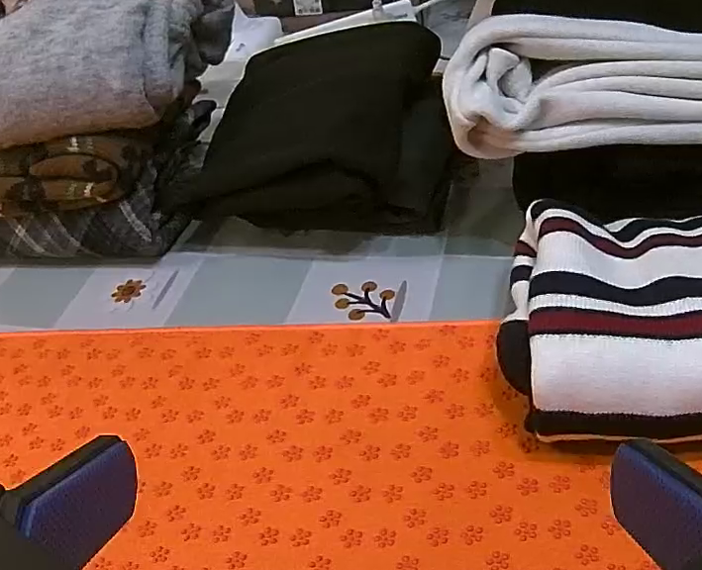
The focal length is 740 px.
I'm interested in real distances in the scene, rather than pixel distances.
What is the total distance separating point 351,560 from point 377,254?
0.863 ft

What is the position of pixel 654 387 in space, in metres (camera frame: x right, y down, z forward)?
(0.148, 0.051, 0.339)

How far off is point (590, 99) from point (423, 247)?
0.586ft

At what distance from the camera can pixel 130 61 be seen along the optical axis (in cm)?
52.1

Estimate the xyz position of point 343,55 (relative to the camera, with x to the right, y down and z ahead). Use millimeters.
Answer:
(-7, -187, 586)

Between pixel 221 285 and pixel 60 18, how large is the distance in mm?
260

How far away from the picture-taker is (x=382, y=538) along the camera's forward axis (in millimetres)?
368

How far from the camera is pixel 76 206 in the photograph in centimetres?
57.2

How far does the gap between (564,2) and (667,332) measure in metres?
0.241

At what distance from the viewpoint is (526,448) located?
1.296ft

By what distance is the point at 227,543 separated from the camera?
378mm

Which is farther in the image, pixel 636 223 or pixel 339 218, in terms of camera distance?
pixel 339 218

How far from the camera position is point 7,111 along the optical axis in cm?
52.8

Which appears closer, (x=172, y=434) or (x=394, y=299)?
(x=172, y=434)

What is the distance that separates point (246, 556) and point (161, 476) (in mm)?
83

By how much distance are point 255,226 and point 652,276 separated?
1.135 ft

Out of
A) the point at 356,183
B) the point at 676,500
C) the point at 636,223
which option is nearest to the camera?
the point at 676,500

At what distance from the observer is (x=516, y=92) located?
45.9 cm

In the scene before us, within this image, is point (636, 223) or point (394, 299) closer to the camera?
point (636, 223)

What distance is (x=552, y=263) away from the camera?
1.309 feet

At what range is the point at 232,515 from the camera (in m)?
0.392

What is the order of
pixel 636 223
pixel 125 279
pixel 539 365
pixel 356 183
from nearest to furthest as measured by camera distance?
pixel 539 365, pixel 636 223, pixel 356 183, pixel 125 279

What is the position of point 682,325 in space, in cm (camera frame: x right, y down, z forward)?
(16.8, 2.1, 34.9)
